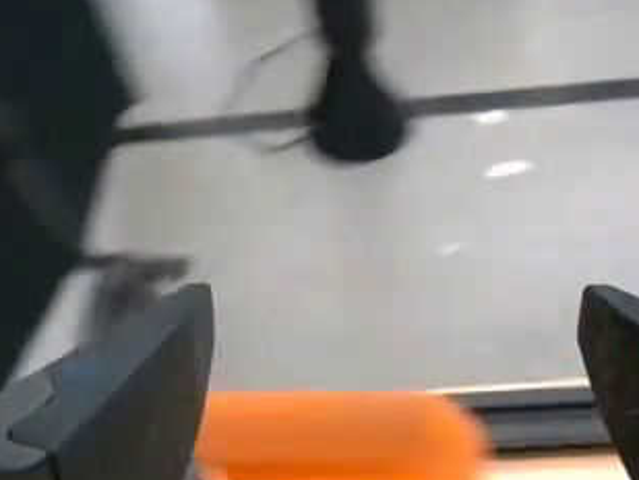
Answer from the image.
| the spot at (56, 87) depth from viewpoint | 131.9 centimetres |
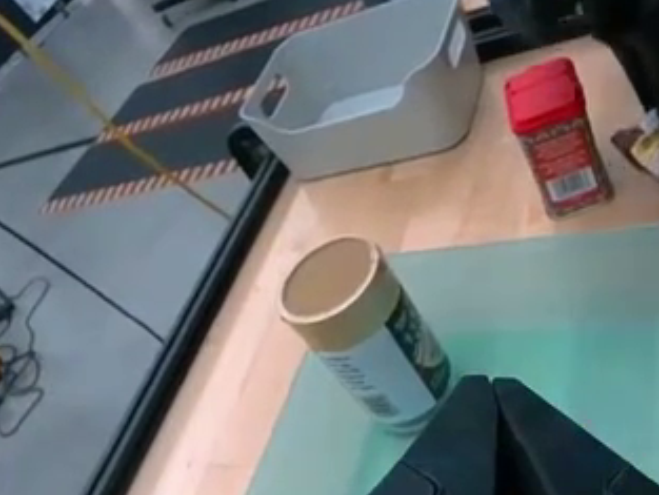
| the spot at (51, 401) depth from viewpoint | 219.0 centimetres |
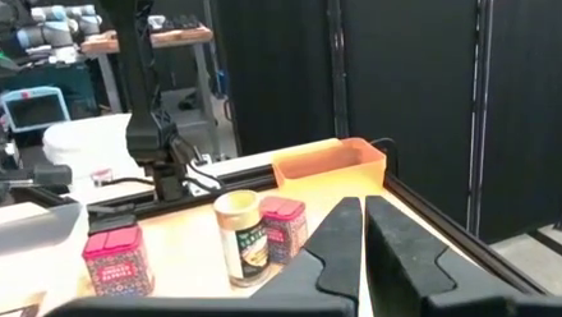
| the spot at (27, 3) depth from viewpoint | 46.8 centimetres |
